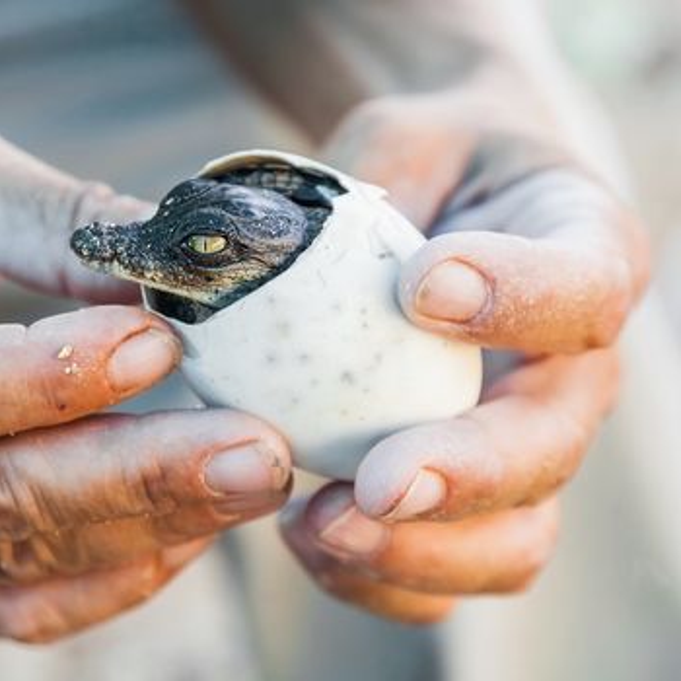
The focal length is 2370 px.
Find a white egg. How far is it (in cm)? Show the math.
Pixel: (331, 337)
Edge pixels: (273, 154), (366, 450)
Apparent size = √((366 − 273)² + (450 − 154)²) = 310 px
True size ≈ 5.3 cm
Distance = focal length × true size / apparent size = 2370 × 5.3 / 310 = 40.5 cm
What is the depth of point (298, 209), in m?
0.407
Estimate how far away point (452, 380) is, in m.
0.415
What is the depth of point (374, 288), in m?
0.402
